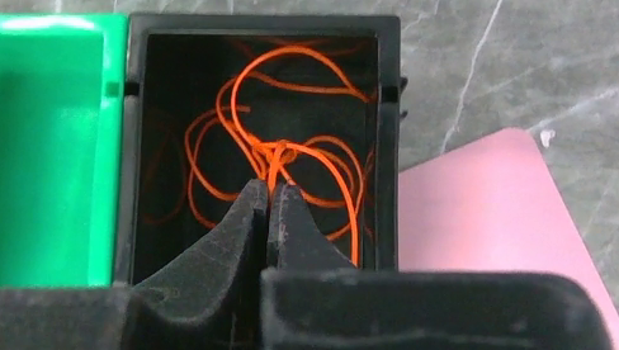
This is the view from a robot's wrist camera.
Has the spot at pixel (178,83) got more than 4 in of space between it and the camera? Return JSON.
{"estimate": true}
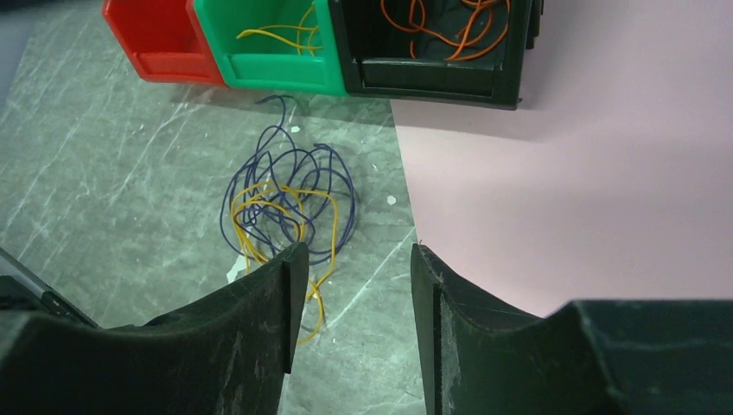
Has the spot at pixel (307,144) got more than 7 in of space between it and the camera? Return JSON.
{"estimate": true}
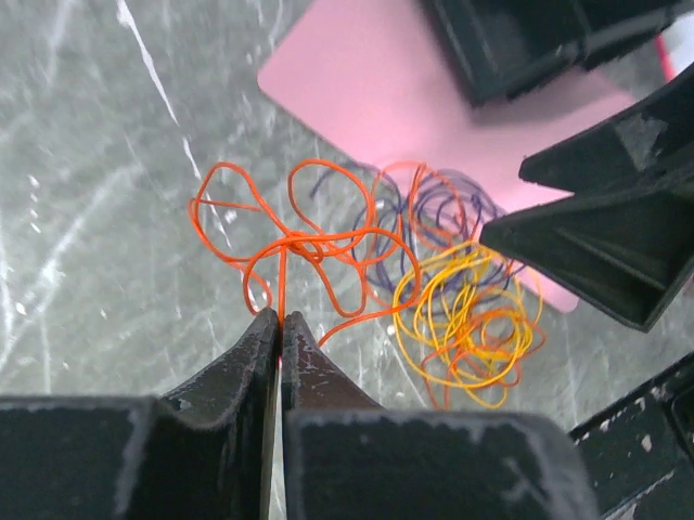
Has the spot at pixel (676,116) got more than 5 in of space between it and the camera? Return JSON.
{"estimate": true}
